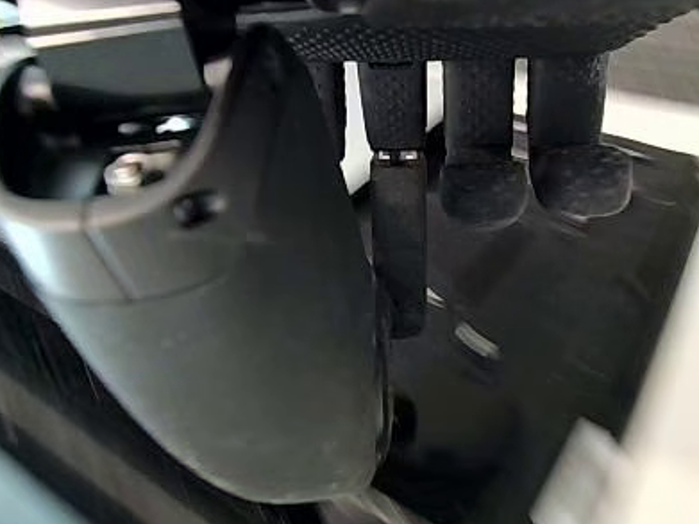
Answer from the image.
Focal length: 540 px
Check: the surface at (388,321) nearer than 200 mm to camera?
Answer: yes
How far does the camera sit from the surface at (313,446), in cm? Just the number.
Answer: 9.3
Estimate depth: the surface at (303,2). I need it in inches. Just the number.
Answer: 2.5
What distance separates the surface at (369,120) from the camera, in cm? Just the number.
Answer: 11.9
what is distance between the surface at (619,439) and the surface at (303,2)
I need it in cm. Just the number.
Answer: 21.5
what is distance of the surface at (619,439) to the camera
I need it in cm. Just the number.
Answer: 21.3
